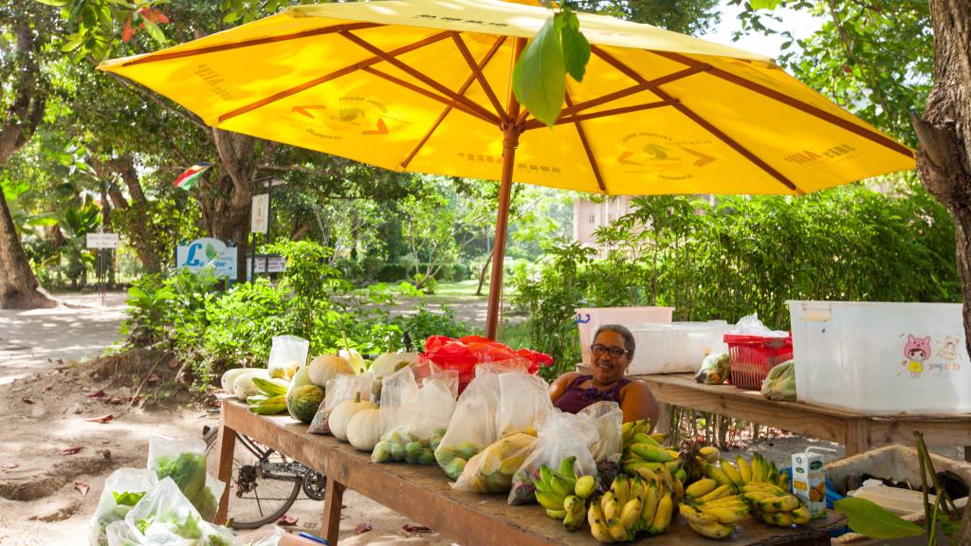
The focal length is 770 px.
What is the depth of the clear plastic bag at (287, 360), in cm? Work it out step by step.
Endpoints: (287, 335), (287, 380)
Physical size ≈ 23.4 cm
Size in the image = 380 - 335 = 45 px
Depth = focal length · physical size / size in the image = 770 · 23.4 / 45 = 400.4 cm
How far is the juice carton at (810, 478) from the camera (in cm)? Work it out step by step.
Endpoints: (811, 447), (813, 517)
Physical size ≈ 20.0 cm
Size in the image = √((813 - 811)² + (517 - 447)²) = 70 px
Depth = focal length · physical size / size in the image = 770 · 20.0 / 70 = 220.0 cm
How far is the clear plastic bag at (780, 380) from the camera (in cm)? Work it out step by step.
Endpoints: (786, 360), (786, 401)
Physical size ≈ 20.7 cm
Size in the image = 401 - 360 = 41 px
Depth = focal length · physical size / size in the image = 770 · 20.7 / 41 = 388.8 cm
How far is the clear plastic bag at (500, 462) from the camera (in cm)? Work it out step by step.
Endpoints: (453, 487), (536, 436)
Physical size ≈ 29.7 cm
Size in the image = √((536 - 453)² + (487 - 436)²) = 97 px
Depth = focal length · physical size / size in the image = 770 · 29.7 / 97 = 235.8 cm
